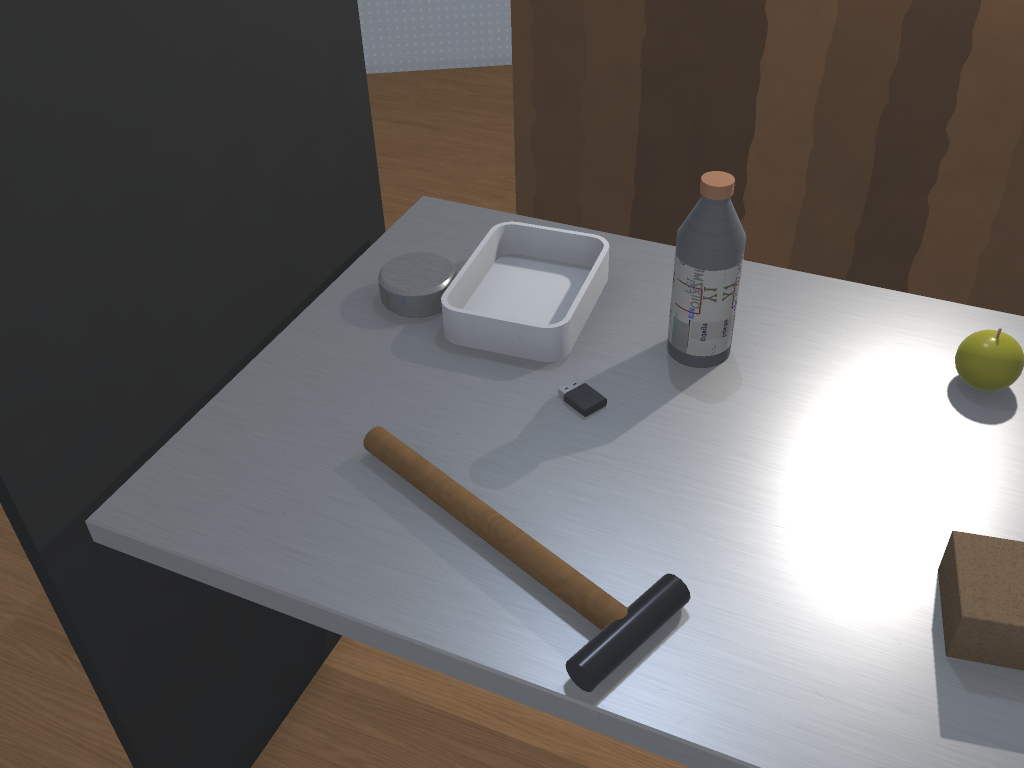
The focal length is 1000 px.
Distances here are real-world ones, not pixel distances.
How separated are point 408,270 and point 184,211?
0.24m

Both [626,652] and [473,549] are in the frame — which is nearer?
[626,652]

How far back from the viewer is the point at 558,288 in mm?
1104

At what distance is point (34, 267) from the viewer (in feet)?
2.72

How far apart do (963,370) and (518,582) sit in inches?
18.82

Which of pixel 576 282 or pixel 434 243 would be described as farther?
pixel 434 243

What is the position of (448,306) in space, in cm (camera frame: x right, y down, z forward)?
(-6.5, -7.9, 101.4)

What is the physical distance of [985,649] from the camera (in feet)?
2.33

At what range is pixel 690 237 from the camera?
36.07 inches

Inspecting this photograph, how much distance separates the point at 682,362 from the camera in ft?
3.27

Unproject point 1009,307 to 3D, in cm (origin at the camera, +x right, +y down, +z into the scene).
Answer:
(68.6, -10.5, 137.4)

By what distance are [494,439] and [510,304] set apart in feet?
0.70

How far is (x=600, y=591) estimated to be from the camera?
2.460 ft

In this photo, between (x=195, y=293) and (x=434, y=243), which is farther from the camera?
(x=434, y=243)

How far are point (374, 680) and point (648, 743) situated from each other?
2.827 ft

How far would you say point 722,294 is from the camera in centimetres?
93.9

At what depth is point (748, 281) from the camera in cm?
111.1

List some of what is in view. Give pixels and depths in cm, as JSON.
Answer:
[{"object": "can", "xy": [415, 283], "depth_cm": 106.2}, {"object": "bottle", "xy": [706, 276], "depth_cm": 92.5}]
